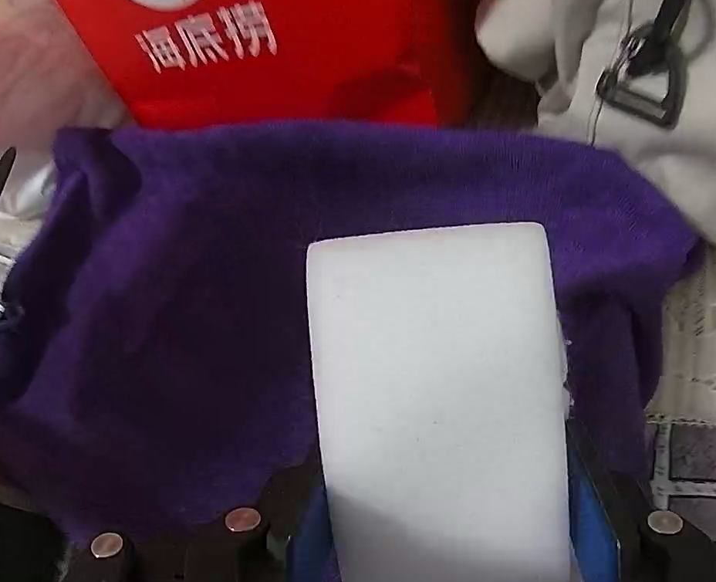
* **the surface at (344, 438) depth from viewpoint:** 10.1 cm
* **Euclidean distance the surface at (363, 230) to the surface at (344, 438):** 13.5 cm
* **the surface at (391, 189) camera distance:** 22.0 cm
* **the surface at (590, 175)–the surface at (222, 159) distance:** 19.4 cm
* **front-most of the surface at (590, 175), the surface at (280, 296):** the surface at (590, 175)
* **the surface at (194, 437) distance to camera:** 19.4 cm
* **the surface at (363, 230) depth value:** 22.2 cm
